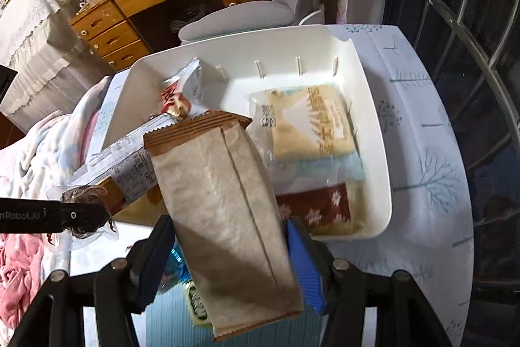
Prompt: how wide would u say the brown paper bag is
(Unit: m) Number only.
Response: 0.053

Prompt: Compute the depth of the bin in camera coordinates. (Unit: m) Number only.
Response: 0.179

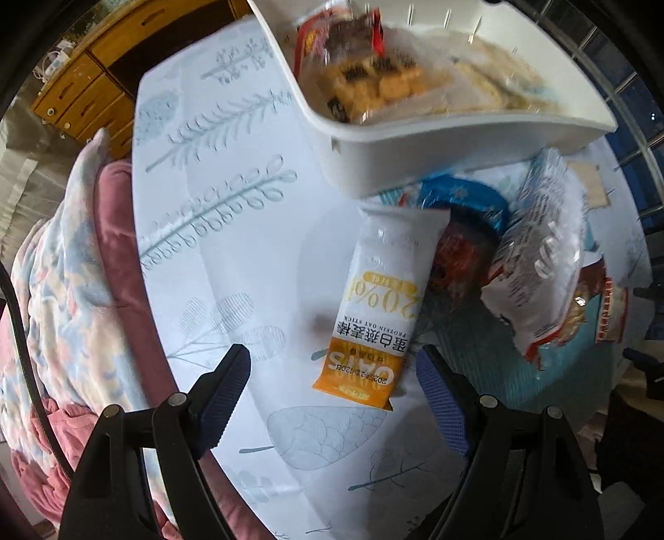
Prompt: how wide would u say the oat bar is
(Unit: m) Number only.
Response: 0.042

Prompt: Compute the depth of the table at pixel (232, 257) in camera coordinates. (Unit: m) Number only.
Response: 0.175

